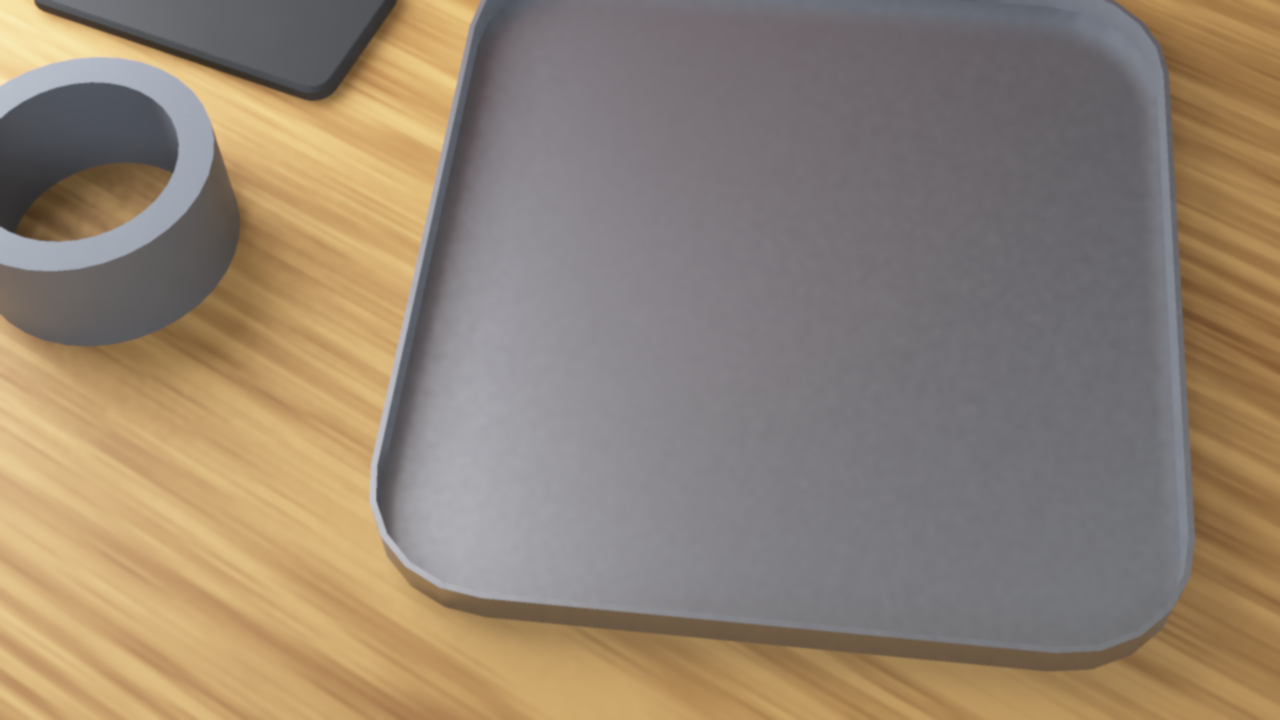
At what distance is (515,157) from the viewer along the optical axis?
0.73 meters

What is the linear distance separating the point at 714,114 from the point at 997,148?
11.4 centimetres

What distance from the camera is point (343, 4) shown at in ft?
2.54

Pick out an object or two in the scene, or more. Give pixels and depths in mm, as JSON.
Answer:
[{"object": "tray", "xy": [801, 330], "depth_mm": 685}]

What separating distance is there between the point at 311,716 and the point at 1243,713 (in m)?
0.31

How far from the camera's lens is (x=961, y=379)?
672 millimetres

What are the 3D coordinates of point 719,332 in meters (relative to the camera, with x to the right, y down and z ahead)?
(0.030, -0.010, 0.686)

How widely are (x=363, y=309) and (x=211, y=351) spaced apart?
0.192 feet

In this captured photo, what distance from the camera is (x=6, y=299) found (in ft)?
2.23

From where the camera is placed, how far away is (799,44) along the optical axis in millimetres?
764

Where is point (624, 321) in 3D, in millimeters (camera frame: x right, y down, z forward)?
(-6, -14, 689)

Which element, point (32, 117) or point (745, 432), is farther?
point (32, 117)

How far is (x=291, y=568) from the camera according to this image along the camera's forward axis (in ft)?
2.10

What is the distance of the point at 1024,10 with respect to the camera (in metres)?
0.77

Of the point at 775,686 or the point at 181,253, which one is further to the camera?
the point at 181,253

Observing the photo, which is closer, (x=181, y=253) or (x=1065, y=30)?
(x=181, y=253)

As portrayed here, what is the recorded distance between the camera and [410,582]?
631mm

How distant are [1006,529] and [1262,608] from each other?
0.09 meters
